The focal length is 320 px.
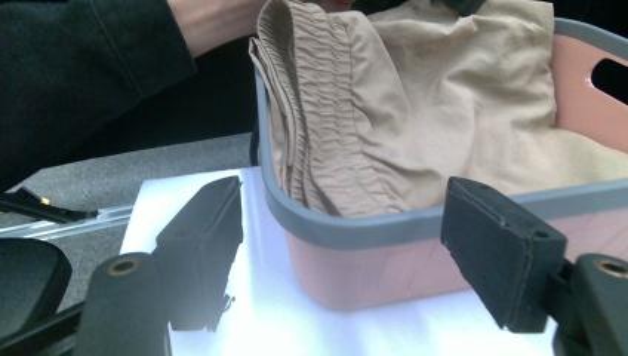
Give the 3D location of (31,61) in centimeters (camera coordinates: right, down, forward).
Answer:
(-18.4, -7.6, 20.9)

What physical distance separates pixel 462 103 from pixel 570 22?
0.362ft

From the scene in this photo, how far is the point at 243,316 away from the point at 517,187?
0.20m

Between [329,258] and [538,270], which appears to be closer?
[538,270]

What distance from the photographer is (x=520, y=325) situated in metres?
0.07

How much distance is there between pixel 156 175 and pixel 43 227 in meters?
0.39

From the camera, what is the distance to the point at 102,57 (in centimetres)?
22.3

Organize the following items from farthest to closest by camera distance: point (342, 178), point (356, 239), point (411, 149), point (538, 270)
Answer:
point (411, 149)
point (342, 178)
point (356, 239)
point (538, 270)

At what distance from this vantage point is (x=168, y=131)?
110.0cm

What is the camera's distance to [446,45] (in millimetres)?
254

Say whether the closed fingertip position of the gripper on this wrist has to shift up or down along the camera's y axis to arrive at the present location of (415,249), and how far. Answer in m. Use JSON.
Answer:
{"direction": "down", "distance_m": 0.025}

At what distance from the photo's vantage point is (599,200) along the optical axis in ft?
0.42

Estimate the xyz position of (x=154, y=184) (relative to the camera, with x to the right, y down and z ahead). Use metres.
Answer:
(-0.130, 0.006, 0.262)

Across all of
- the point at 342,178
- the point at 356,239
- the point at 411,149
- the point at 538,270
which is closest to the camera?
the point at 538,270

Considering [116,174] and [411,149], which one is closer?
[411,149]

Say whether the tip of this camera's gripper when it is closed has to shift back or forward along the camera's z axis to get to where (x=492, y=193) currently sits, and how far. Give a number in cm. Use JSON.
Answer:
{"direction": "back", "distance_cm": 2.6}

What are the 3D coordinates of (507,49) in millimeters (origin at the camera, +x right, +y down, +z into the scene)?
(156, -103, 257)

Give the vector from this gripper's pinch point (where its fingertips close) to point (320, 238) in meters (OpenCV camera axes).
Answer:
(-0.006, 0.016, 0.011)

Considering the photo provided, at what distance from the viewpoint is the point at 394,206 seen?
0.684 feet

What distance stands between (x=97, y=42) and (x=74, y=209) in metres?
1.21

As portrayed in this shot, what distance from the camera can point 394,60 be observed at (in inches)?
10.01

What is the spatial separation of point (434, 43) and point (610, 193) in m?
0.17

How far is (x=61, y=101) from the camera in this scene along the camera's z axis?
0.22m

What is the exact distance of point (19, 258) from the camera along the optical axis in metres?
0.20

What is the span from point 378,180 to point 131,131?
3.664 ft

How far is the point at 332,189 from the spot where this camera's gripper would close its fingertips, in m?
0.09
